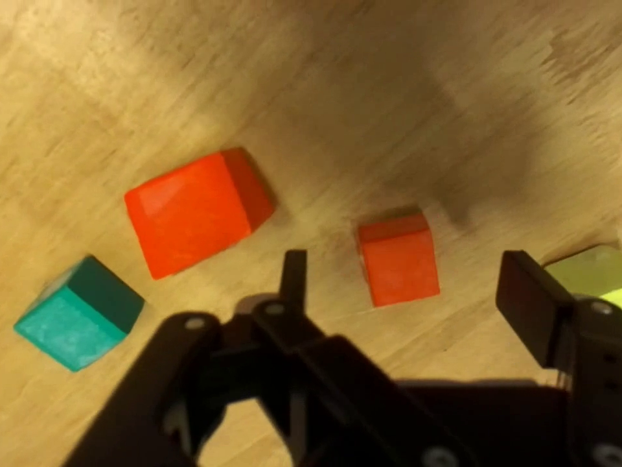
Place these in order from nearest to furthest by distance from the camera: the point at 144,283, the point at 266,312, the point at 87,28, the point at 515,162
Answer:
1. the point at 266,312
2. the point at 87,28
3. the point at 515,162
4. the point at 144,283

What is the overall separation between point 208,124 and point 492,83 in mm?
105

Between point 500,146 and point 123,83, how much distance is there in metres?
0.142

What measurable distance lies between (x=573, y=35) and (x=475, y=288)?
108mm

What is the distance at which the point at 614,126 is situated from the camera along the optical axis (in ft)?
0.583

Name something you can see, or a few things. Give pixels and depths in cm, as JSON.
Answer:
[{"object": "green block", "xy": [80, 314], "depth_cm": 19.1}, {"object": "yellow block", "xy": [611, 275], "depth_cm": 18.5}, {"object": "larger red block", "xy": [194, 217], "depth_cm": 16.2}, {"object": "small red block", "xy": [403, 269], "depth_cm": 18.3}]

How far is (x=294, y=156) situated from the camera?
0.185m

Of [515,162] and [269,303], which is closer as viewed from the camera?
[269,303]

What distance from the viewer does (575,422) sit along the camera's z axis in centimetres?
7.3

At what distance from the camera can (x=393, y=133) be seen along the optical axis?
0.592 feet

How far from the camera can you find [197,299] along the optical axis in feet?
0.715

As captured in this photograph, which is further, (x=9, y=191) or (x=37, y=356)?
(x=37, y=356)

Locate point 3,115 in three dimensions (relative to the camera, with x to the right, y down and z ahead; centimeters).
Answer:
(-11.3, -4.3, 17.8)

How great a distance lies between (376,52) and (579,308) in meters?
0.105

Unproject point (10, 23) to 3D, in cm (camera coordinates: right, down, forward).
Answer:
(-10.1, -7.1, 16.3)

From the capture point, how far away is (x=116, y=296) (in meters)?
0.204

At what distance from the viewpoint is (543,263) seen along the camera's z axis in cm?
20.7

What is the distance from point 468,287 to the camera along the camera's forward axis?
21.4 cm
